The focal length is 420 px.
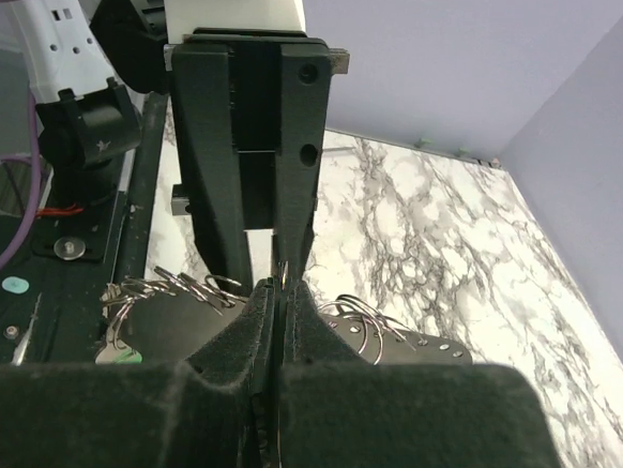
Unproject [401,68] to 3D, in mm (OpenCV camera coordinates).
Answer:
(161, -297, 751)

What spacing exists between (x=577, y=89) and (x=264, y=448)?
0.940 m

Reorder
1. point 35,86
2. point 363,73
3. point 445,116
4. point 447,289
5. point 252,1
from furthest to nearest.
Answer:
point 445,116 → point 363,73 → point 447,289 → point 35,86 → point 252,1

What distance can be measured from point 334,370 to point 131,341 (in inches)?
5.33

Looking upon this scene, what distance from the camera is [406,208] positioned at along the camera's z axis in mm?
701

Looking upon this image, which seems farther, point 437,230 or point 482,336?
point 437,230

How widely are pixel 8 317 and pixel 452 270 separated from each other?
56.6cm

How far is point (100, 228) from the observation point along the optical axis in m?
0.470

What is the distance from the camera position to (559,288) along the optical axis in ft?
2.357

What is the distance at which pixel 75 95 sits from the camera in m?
0.377

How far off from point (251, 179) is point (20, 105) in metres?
0.525

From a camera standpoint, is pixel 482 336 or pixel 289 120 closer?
pixel 289 120

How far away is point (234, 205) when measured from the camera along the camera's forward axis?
0.167m

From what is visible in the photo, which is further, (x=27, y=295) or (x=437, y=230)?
(x=437, y=230)

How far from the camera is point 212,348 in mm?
84

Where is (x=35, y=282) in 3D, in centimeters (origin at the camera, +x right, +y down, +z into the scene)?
(-27.6, 4.8, 41.1)

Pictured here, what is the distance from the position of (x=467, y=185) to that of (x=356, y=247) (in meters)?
0.334

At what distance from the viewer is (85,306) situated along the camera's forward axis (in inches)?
16.41

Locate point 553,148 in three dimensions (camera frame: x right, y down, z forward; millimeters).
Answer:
(478, -169, 829)

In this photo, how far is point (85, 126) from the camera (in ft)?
1.260

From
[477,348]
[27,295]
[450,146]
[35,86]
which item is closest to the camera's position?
[35,86]

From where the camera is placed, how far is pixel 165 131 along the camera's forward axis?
614 millimetres
